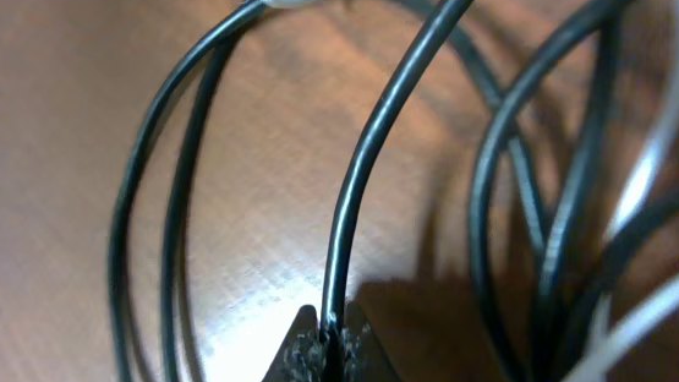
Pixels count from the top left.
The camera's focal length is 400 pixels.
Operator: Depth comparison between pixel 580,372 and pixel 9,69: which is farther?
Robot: pixel 9,69
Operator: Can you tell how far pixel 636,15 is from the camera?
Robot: 4.0in
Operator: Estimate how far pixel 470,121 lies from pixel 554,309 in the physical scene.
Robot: 2.0in
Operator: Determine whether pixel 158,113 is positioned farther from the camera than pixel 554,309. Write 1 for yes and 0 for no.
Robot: 1
